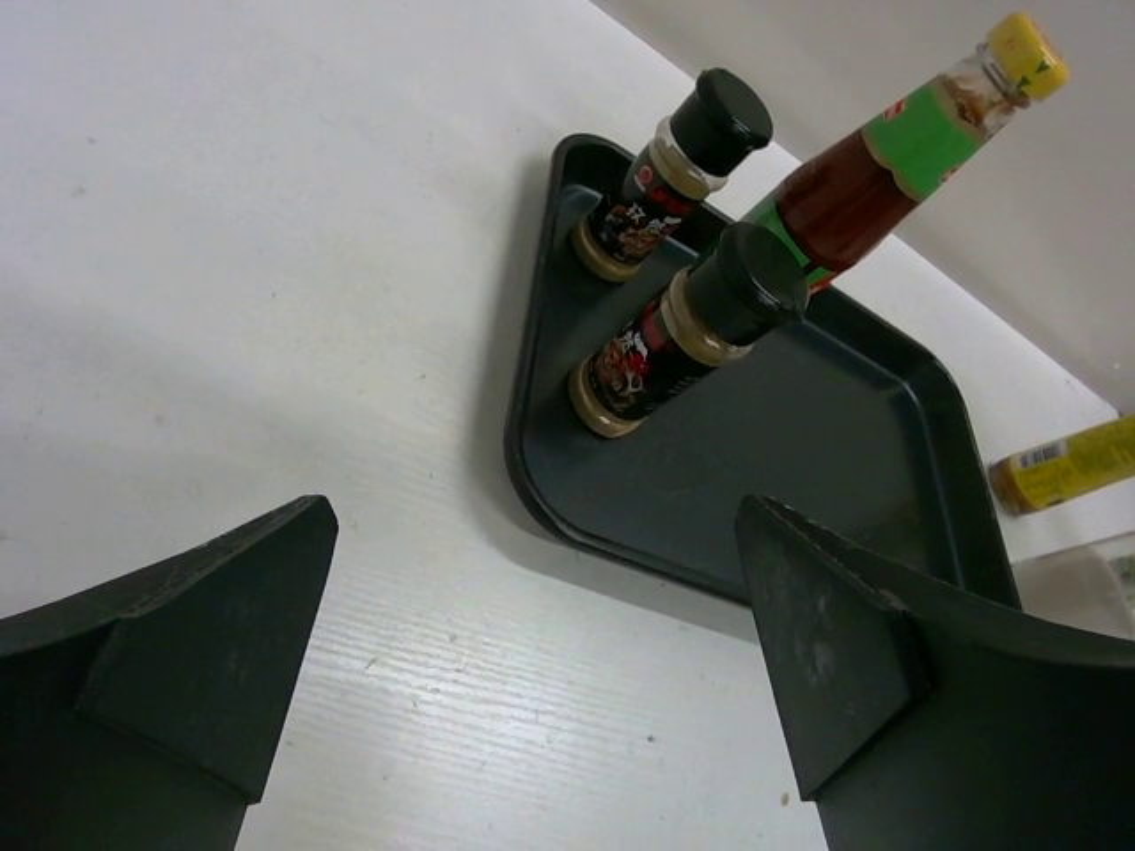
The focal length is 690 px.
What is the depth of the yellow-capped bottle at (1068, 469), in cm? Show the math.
True span ≈ 4.0 cm
Edges: (1059, 440), (1077, 496)
Span in pixels = √((1077 − 1059)² + (496 − 440)²) = 59 px
Depth = focal length × true span ÷ span in pixels = 690 × 4.0 ÷ 59 = 46.8 cm
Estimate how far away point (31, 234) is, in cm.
21.5
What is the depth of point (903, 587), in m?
0.092
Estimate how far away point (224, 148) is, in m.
0.269
